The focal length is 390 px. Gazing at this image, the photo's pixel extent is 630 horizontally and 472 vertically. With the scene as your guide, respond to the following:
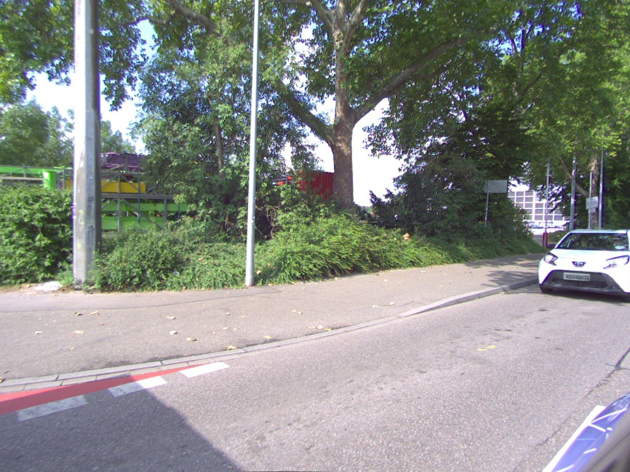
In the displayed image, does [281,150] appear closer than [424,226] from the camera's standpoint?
Yes

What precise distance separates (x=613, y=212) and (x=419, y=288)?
34.2m

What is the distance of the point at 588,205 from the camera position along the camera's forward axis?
98.7ft

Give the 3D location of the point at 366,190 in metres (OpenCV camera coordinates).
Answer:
(1.99, -1.68, 15.33)

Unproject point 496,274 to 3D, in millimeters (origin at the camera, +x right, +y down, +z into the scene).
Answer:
(5077, 1049, 11409)

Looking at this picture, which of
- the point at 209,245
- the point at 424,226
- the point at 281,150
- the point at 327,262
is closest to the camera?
the point at 209,245

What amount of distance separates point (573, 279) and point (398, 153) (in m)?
11.8

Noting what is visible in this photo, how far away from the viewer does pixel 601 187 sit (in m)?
35.5

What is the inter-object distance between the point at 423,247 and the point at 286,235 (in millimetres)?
5938

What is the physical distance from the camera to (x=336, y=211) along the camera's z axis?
11.2 m

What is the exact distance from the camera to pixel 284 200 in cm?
1025

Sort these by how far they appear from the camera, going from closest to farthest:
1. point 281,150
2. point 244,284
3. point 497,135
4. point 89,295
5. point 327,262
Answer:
point 89,295, point 244,284, point 327,262, point 281,150, point 497,135

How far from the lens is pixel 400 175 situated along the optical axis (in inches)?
656

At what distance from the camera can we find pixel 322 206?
1114 centimetres

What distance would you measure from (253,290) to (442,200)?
9948 mm

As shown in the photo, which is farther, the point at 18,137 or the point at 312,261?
the point at 18,137

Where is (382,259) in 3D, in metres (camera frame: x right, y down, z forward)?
(1.99, 0.68, 11.72)

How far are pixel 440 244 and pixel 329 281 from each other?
6665 mm

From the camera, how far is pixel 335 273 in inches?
404

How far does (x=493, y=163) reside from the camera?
18.8m

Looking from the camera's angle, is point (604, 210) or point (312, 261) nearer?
point (312, 261)

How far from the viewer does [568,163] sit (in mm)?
34937

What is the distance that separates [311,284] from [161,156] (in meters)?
4.50
